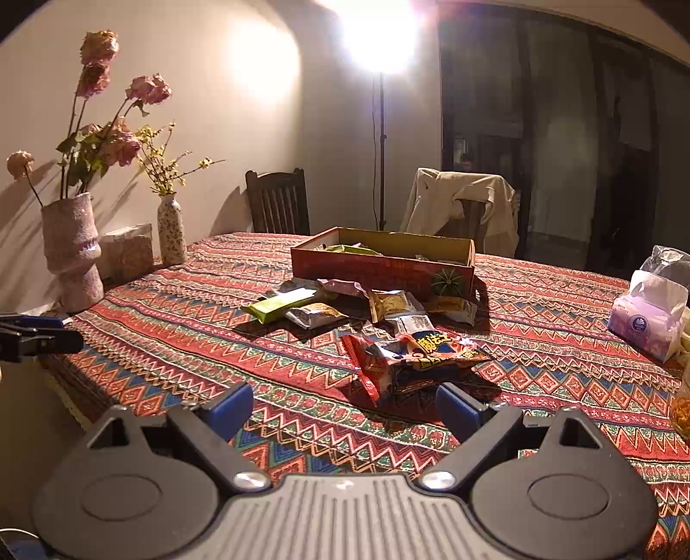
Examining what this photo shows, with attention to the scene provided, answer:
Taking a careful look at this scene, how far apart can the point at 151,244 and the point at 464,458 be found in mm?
845

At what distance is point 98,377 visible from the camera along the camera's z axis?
0.320m

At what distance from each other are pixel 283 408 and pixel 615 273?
97.92 inches

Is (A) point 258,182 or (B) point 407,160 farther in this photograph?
(B) point 407,160

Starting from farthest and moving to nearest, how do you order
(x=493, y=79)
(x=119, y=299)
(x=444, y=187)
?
1. (x=493, y=79)
2. (x=444, y=187)
3. (x=119, y=299)

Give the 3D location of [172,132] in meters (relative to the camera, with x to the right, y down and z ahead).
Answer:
(-0.529, -0.546, 0.764)

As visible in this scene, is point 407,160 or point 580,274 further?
point 407,160

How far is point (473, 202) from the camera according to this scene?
52.84 inches

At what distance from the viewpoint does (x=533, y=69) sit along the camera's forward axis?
142.2cm

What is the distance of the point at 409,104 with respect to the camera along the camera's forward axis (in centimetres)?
173.9

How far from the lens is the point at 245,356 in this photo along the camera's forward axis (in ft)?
1.245

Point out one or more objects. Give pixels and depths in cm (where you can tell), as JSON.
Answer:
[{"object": "red crisp bag", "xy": [414, 351], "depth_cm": 32.6}, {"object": "small white packet", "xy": [416, 322], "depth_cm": 43.4}, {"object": "yellow packet", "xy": [393, 304], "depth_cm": 46.3}, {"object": "tissue pack", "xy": [647, 321]}]

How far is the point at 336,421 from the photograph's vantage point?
0.919ft

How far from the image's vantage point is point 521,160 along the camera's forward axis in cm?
174.2

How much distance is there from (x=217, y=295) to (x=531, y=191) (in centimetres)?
208.2

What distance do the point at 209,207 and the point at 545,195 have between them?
2.024 m

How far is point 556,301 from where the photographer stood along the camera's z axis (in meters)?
0.518

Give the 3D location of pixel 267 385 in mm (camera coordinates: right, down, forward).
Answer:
(-83, 80, 329)
